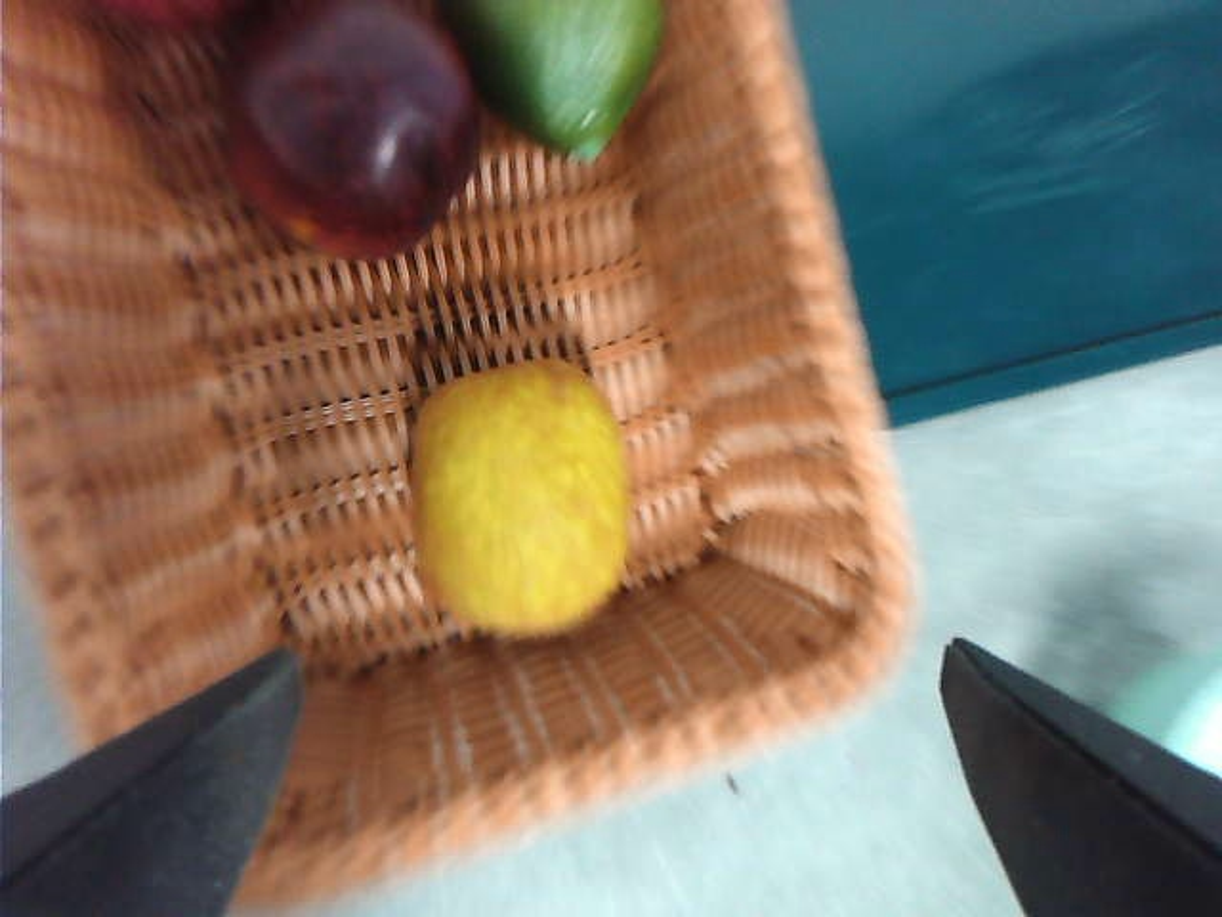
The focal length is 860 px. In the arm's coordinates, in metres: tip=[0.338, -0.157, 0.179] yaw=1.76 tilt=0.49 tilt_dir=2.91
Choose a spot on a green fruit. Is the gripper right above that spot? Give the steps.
Green fruit: pixel (562, 65)
Where the gripper would land: (547, 611)
Offset right in the picture ~ 0.002 m
Offset up in the picture ~ 0.138 m
Picture right, in the arm's axes = (cos(yaw), sin(yaw)) = (cos(1.76), sin(1.76)) = (-0.188, 0.982)
Picture up, in the arm's axes = (-sin(yaw), cos(yaw)) = (-0.982, -0.188)
Move = offset right * picture right + offset up * picture up = 0.002 * (-0.188, 0.982) + 0.138 * (-0.982, -0.188) = (-0.136, -0.024) m
Goal = tip + move = (0.338, -0.157) + (-0.136, -0.024) = (0.202, -0.181) m
Length of the move = sqrt((-0.136)**2 + (-0.024)**2) = 0.138 m
Lined up (within 0.02 m)? 0.138 >= 0.02, so no
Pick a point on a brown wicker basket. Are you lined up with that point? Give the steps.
Brown wicker basket: pixel (218, 383)
Where the gripper would land: (547, 611)
Offset right in the picture ~ -0.087 m
Offset up in the picture ~ 0.061 m
Picture right, in the arm's axes = (cos(yaw), sin(yaw)) = (cos(1.76), sin(1.76)) = (-0.188, 0.982)
Picture up, in the arm's axes = (-sin(yaw), cos(yaw)) = (-0.982, -0.188)
Move = offset right * picture right + offset up * picture up = -0.087 * (-0.188, 0.982) + 0.061 * (-0.982, -0.188) = (-0.044, -0.097) m
Goal = tip + move = (0.338, -0.157) + (-0.044, -0.097) = (0.294, -0.254) m
Length of the move = sqrt((-0.044)**2 + (-0.097)**2) = 0.107 m
Lined up (within 0.02 m)? 0.107 >= 0.02, so no
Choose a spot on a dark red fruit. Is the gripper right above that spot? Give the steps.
Dark red fruit: pixel (354, 113)
Where the gripper would land: (547, 611)
Offset right in the picture ~ -0.047 m
Offset up in the picture ~ 0.115 m
Picture right, in the arm's axes = (cos(yaw), sin(yaw)) = (cos(1.76), sin(1.76)) = (-0.188, 0.982)
Picture up, in the arm's axes = (-sin(yaw), cos(yaw)) = (-0.982, -0.188)
Move = offset right * picture right + offset up * picture up = -0.047 * (-0.188, 0.982) + 0.115 * (-0.982, -0.188) = (-0.104, -0.068) m
Goal = tip + move = (0.338, -0.157) + (-0.104, -0.068) = (0.234, -0.225) m
Length of the move = sqrt((-0.104)**2 + (-0.068)**2) = 0.124 m
Lined up (within 0.02 m)? 0.124 >= 0.02, so no
